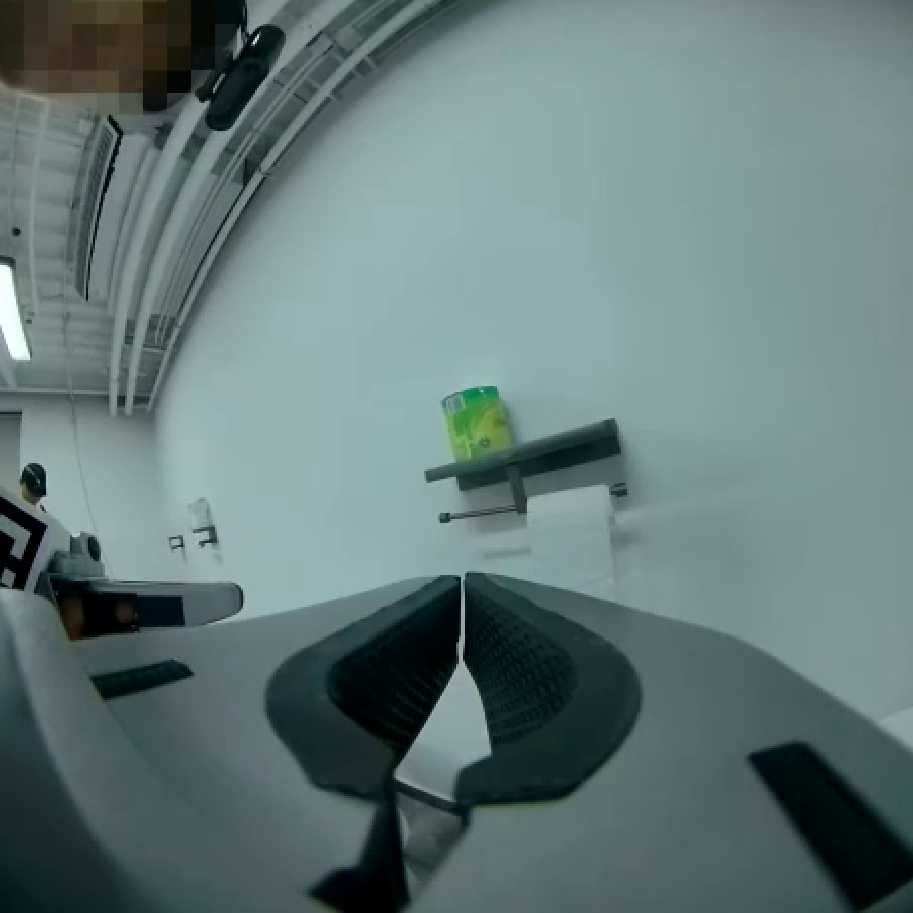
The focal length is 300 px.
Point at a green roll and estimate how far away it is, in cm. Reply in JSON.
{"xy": [475, 423], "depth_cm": 43.6}
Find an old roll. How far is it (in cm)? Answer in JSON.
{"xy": [574, 513], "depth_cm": 35.7}
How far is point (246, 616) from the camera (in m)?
1.169
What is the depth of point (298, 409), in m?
0.818
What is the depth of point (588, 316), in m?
0.434
